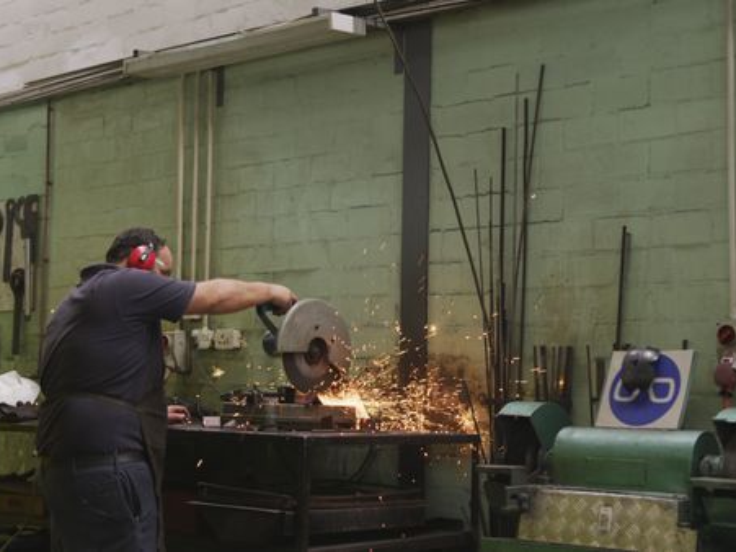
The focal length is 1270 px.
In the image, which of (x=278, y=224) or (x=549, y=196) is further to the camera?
(x=278, y=224)

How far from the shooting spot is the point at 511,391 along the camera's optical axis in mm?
4450

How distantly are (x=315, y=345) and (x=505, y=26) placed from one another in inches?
54.2

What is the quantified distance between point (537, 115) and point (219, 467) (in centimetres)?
186

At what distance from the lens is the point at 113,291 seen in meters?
3.79

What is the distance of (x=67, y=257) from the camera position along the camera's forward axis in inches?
246

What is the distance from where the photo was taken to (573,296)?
4.35 m

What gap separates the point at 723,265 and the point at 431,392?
1239mm

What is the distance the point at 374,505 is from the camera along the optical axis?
4289 millimetres

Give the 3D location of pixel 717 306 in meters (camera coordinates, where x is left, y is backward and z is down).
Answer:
(-1.10, -4.00, 0.10)

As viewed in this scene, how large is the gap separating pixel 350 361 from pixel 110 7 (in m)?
2.59

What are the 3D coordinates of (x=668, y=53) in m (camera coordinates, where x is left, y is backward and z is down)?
(-0.99, -4.18, -0.74)

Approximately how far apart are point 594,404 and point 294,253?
62.4 inches

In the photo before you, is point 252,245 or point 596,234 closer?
point 596,234

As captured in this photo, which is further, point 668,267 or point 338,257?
point 338,257

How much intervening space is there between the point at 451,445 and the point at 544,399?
423 mm

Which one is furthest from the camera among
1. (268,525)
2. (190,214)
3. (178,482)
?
(190,214)

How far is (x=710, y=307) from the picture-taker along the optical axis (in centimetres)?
402

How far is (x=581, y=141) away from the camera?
438cm

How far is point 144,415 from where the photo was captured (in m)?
3.84

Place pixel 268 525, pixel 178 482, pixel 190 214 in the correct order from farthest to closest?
pixel 190 214 → pixel 178 482 → pixel 268 525

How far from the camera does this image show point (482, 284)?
15.1 ft

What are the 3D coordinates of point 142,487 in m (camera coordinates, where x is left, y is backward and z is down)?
(0.67, -3.78, 0.63)
